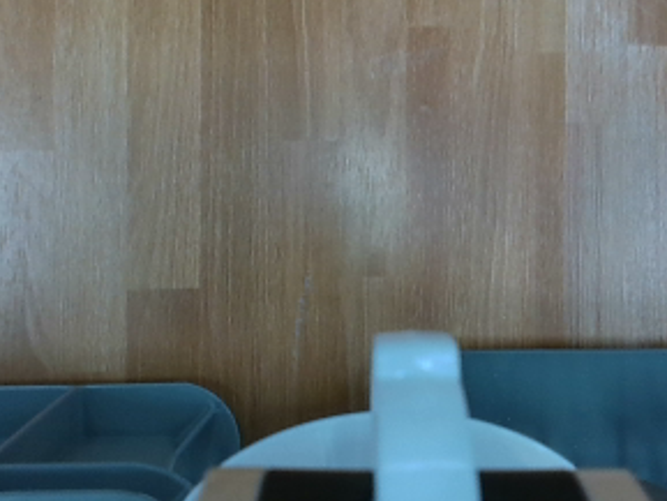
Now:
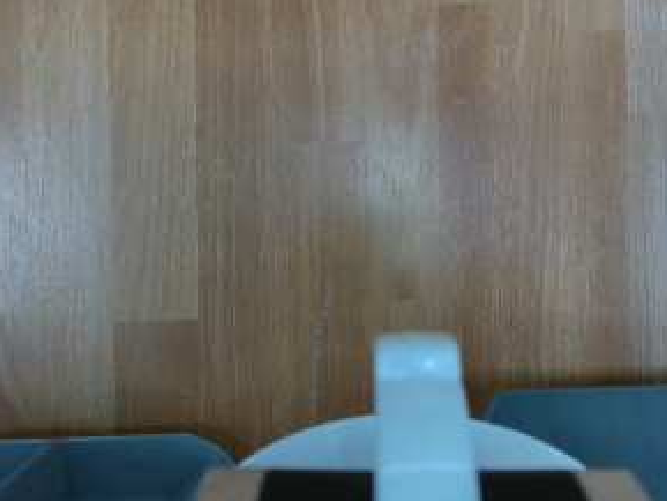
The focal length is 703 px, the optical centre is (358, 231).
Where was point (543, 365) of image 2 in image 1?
[489, 333]
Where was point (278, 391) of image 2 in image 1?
[265, 351]
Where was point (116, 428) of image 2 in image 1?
[127, 378]
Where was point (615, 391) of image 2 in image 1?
[546, 353]
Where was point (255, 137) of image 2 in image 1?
[250, 135]
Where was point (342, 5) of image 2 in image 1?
[327, 25]
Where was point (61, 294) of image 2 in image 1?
[82, 264]
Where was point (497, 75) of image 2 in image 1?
[456, 87]
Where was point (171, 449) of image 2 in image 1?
[175, 395]
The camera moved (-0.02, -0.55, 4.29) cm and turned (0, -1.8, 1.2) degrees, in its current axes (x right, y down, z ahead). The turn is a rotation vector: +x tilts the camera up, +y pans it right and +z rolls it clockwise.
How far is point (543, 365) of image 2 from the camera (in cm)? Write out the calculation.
Same point in image 1: (489, 333)
Lens distortion: small
With the camera's turn undone = (489, 333) rotated by (0, 1.8, -1.2) degrees = (514, 331)
Parallax in y = 331 − 365 = -34 px
Pixels from centre = 331 − 231 = 100 px
Depth = (focal length × move down − pixels from centre × move ahead) / parallax = (703 × (-0.55) − 100 × 4.29) / (-34) = (-386.65 − 429) / (-34) = -815.65 / (-34) = 24.0 cm
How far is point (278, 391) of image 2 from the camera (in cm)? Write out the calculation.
Same point in image 1: (265, 351)
Lens distortion: small
With the camera's turn undone = (265, 351) rotated by (0, 1.8, -1.2) degrees = (290, 352)
Parallax in y = 352 − 391 = -39 px
Pixels from centre = 352 − 231 = 121 px
Depth = (focal length × move down − pixels from centre × move ahead) / parallax = (703 × (-0.55) − 121 × 4.29) / (-39) = (-386.65 − 519.09) / (-39) = -905.74 / (-39) = 23.2 cm
